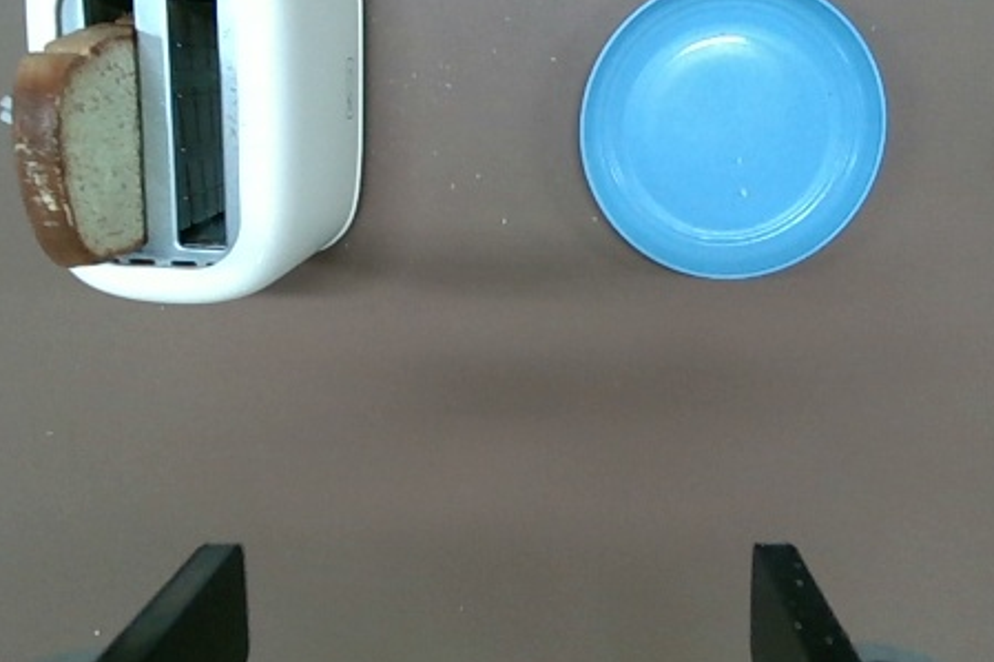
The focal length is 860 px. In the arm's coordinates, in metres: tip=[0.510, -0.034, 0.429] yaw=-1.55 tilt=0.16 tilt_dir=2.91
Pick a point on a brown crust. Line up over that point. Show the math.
Brown crust: pixel (45, 74)
Where the gripper would land: (566, 173)
Error right in the picture: about -0.213 m
Error up in the picture: about 0.083 m
Picture right, in the arm's axes = (cos(yaw), sin(yaw)) = (cos(-1.55), sin(-1.55)) = (0.021, -1.000)
Picture up, in the arm's axes = (-sin(yaw), cos(yaw)) = (1.000, 0.021)
Move = error right * picture right + error up * picture up = -0.213 * (0.021, -1.000) + 0.083 * (1.000, 0.021) = (0.079, 0.215) m
Target = tip + move = (0.510, -0.034) + (0.079, 0.215) = (0.589, 0.181) m
Distance to move = sqrt(0.079^2 + 0.215^2) = 0.229 m
Lined up already (within 0.02 m)? 0.229 >= 0.02, so no
